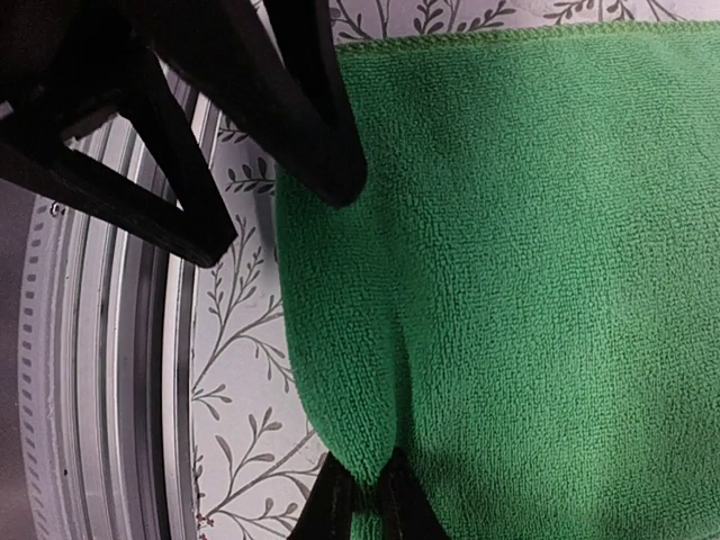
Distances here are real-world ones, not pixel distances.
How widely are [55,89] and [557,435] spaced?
0.497 feet

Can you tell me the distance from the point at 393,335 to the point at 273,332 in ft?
0.152

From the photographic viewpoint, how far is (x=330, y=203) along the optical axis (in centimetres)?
8.2

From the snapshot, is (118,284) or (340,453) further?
(118,284)

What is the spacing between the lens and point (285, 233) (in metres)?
0.102

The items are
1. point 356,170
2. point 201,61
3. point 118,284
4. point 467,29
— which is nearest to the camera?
point 201,61

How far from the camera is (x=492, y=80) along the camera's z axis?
0.098 metres

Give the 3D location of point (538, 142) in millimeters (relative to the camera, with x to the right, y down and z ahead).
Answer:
(48, -34, 93)

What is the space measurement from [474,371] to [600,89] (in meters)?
0.088

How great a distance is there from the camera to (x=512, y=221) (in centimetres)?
9.2

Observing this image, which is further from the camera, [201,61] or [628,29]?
[628,29]

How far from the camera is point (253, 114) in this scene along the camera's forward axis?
6.3cm

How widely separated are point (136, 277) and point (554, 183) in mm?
172

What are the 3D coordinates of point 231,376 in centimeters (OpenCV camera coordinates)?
(-4.5, 3.8, 12.5)

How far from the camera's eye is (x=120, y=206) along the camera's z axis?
0.085m

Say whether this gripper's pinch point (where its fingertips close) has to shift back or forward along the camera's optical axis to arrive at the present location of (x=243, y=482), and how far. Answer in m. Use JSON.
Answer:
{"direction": "forward", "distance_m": 0.024}

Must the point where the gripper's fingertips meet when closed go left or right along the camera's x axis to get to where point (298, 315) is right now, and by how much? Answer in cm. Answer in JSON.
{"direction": "left", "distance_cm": 1.7}

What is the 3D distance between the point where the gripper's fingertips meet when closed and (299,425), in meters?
0.030

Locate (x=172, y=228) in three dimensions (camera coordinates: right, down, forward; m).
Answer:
(-0.052, -0.010, 0.096)

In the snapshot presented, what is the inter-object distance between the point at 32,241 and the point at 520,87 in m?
0.284

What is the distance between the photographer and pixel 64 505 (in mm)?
150

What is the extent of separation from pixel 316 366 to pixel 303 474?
0.048m

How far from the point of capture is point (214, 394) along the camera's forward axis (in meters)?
0.126

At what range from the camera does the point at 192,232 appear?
0.102 meters

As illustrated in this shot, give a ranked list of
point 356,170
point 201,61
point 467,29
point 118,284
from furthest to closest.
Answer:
1. point 118,284
2. point 467,29
3. point 356,170
4. point 201,61

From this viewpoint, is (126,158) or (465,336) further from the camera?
(126,158)

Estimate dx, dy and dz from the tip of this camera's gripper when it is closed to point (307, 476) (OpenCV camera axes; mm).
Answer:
(-19, 15, 17)
